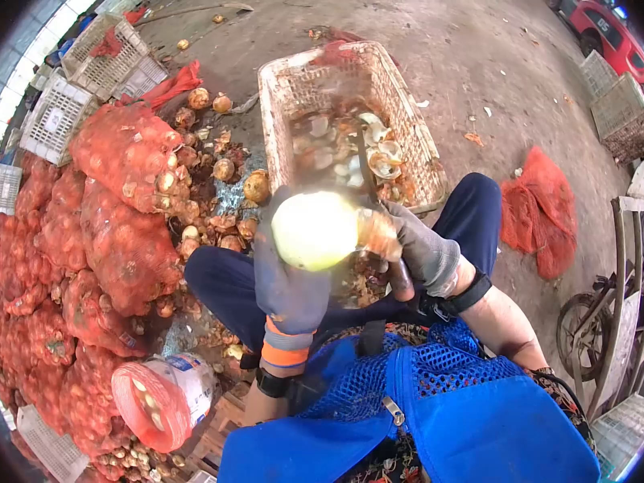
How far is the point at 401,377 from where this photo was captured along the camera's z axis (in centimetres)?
18.7

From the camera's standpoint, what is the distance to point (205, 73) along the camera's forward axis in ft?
2.933

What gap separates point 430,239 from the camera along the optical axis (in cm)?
24.9

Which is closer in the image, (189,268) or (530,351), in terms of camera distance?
(530,351)

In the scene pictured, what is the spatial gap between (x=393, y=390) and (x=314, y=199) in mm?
195

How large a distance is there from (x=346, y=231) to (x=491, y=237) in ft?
0.934

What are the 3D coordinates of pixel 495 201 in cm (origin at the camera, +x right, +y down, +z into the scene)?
(29.2, -6.8, 34.0)

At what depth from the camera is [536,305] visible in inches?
23.46

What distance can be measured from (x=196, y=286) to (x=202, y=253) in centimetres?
6.6

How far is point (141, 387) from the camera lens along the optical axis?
52.7 cm

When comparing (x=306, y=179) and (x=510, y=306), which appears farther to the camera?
(x=306, y=179)

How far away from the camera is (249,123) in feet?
2.816

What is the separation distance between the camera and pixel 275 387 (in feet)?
0.877

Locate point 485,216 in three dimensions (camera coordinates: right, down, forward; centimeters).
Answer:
(27.2, -4.3, 34.5)

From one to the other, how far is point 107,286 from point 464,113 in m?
1.404

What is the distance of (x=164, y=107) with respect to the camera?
3.094ft

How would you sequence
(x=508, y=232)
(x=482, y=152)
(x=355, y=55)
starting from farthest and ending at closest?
1. (x=482, y=152)
2. (x=508, y=232)
3. (x=355, y=55)

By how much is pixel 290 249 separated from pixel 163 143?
0.770 m

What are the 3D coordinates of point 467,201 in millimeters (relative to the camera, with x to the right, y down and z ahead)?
(243, -68, 362)

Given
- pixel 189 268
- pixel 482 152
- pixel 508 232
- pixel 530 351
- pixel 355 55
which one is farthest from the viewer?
pixel 482 152

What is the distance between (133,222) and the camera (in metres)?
0.634

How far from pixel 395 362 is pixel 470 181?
0.330 metres

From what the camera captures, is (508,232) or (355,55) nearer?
(355,55)
